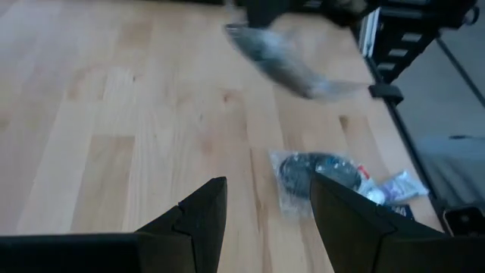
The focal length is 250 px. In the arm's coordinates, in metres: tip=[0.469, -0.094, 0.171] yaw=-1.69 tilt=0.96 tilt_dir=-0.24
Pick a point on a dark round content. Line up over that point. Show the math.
Dark round content: pixel (300, 165)
Where the gripper would land: (226, 251)
Gap right in the picture ≈ 0.082 m
Gap up in the picture ≈ 0.092 m
Picture right, in the arm's axes = (cos(yaw), sin(yaw)) = (cos(-1.69), sin(-1.69)) = (-0.119, -0.993)
Picture up, in the arm's axes = (-sin(yaw), cos(yaw)) = (0.993, -0.119)
Move = gap right * picture right + gap up * picture up = 0.082 * (-0.119, -0.993) + 0.092 * (0.993, -0.119) = (0.082, -0.092) m
Goal = tip + move = (0.469, -0.094) + (0.082, -0.092) = (0.551, -0.186) m
Distance to move = sqrt(0.082^2 + (-0.092)^2) = 0.123 m
Lined up before the move (within 0.02 m)? 0.123 >= 0.02, so no
